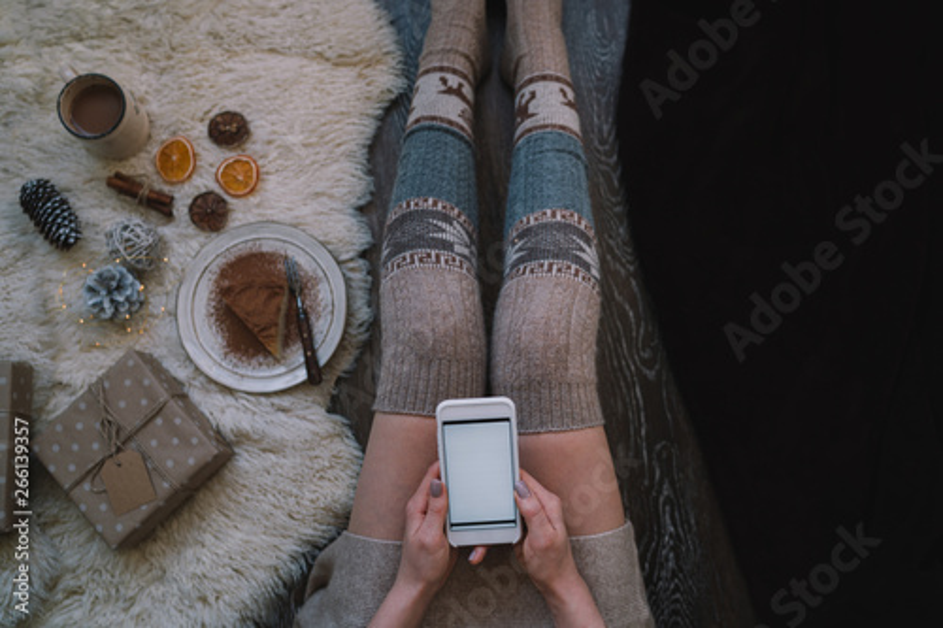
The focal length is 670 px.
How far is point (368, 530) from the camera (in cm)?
64.6
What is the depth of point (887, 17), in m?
0.781
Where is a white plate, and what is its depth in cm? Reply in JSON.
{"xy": [315, 306], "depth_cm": 82.1}
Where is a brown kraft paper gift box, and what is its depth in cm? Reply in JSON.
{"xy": [131, 449], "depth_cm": 74.7}
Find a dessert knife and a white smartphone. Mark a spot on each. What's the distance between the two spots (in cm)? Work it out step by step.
Dessert knife: pixel (302, 323), depth ≈ 80.2 cm
White smartphone: pixel (479, 470), depth ≈ 61.5 cm
Gap across the image ≈ 25.0 cm
Depth gap = 80.2 - 61.5 = 18.7 cm
Total distance = √(gap across the image² + depth gap²) = √(25.0² + 18.7²) = 31.2 cm
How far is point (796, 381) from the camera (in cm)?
75.5
